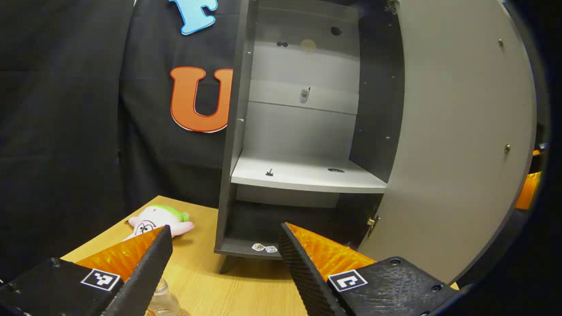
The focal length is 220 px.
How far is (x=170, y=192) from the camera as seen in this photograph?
0.882 metres

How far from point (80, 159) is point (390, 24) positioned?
45.79 inches

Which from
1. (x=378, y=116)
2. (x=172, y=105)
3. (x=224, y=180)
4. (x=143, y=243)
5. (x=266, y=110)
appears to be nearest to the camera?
(x=143, y=243)

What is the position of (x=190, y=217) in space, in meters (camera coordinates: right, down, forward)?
(-0.321, 0.258, 0.730)

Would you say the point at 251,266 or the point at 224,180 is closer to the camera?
the point at 224,180

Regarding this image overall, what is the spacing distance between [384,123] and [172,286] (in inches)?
25.88

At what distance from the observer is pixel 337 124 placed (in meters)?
0.652

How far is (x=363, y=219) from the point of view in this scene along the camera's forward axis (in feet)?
1.628

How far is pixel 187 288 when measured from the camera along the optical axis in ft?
1.289

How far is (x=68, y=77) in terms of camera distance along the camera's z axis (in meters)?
0.454

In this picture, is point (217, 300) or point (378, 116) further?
point (378, 116)

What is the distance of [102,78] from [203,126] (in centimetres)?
49.7

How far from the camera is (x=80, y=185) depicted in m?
0.615

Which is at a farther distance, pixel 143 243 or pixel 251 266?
pixel 251 266

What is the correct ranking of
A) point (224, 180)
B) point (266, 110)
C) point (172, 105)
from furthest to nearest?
1. point (172, 105)
2. point (266, 110)
3. point (224, 180)

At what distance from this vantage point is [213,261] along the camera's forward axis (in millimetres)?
521

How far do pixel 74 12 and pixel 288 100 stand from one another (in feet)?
3.031

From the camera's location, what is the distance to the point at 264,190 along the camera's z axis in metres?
0.680

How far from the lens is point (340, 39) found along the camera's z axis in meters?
0.585

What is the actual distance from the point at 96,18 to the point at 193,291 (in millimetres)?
1124

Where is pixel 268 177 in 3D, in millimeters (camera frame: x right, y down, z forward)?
(-22, 41, 414)

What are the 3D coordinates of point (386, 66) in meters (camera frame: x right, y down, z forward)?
(0.275, -0.239, 0.450)

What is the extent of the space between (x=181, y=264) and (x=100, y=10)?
3.623 ft
